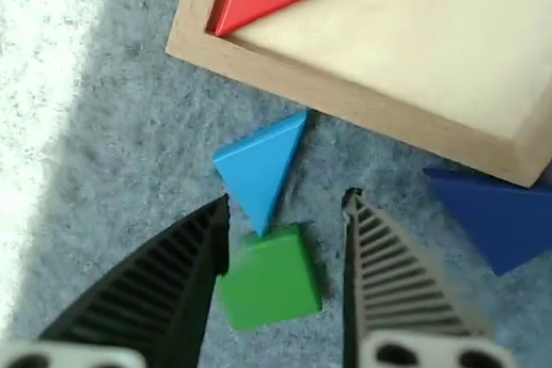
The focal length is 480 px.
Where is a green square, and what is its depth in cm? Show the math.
Pixel: (269, 277)
Edge pixels: (219, 293), (314, 265)
Size in the image = √((314 - 219)² + (293 - 265)²) = 99 px
Actual size ≈ 3.5 cm
Depth = focal length × actual size / size in the image = 480 × 3.5 / 99 = 17.0 cm
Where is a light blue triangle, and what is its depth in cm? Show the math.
Pixel: (262, 164)
Edge pixels: (220, 149), (288, 174)
Size in the image = √((288 - 220)² + (174 - 149)²) = 72 px
Actual size ≈ 2.4 cm
Depth = focal length × actual size / size in the image = 480 × 2.4 / 72 = 16.0 cm
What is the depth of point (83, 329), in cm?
8.2
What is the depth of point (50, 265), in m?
0.188
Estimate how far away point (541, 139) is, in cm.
14.4
